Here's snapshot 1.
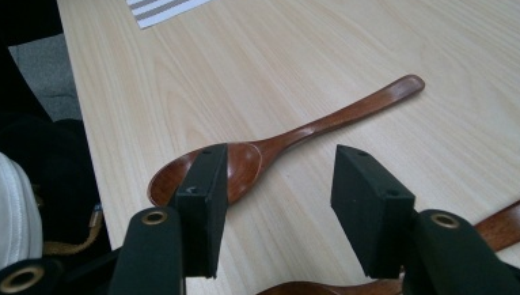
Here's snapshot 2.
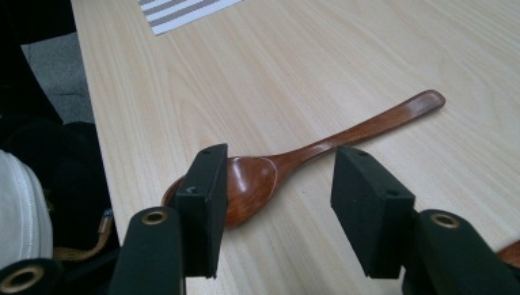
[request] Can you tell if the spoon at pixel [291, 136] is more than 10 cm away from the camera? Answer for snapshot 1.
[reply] yes
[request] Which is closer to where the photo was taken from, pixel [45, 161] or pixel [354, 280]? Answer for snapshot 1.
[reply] pixel [354, 280]
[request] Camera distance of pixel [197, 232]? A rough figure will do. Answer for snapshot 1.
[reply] roughly 7 cm
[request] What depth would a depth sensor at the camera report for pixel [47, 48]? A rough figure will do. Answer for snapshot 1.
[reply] roughly 134 cm
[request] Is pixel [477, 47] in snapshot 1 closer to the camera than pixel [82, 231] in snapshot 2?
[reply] yes
